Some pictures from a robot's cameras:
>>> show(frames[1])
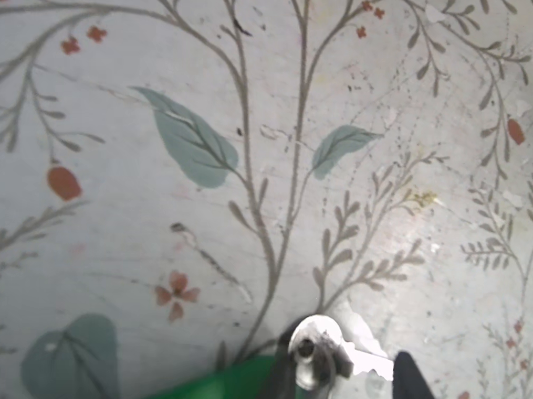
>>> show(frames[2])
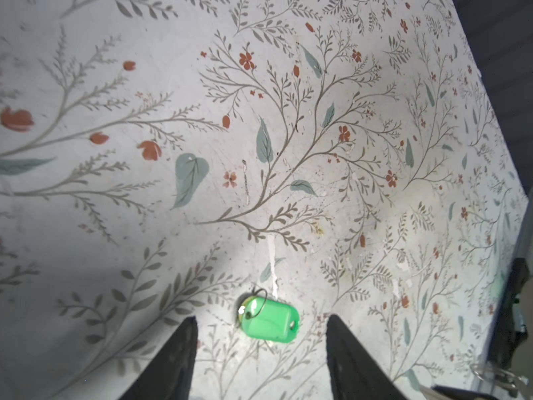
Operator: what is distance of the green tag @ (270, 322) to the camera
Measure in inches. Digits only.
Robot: 5.7
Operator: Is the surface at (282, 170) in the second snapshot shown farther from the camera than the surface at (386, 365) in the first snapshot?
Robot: yes
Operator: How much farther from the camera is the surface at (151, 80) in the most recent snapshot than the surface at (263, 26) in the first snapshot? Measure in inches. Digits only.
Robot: 0.9
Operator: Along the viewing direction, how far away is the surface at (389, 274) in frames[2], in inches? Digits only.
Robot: 8.7
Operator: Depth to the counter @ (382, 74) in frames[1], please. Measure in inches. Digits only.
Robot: 4.6
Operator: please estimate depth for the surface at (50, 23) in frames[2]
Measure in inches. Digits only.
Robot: 4.4
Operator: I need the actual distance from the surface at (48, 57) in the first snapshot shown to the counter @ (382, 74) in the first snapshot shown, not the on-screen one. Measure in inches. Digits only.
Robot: 3.8
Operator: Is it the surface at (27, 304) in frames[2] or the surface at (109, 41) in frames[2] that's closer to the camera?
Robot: surface at (27, 304) in frames[2]
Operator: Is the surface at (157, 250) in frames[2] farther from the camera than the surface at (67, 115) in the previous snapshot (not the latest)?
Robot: yes
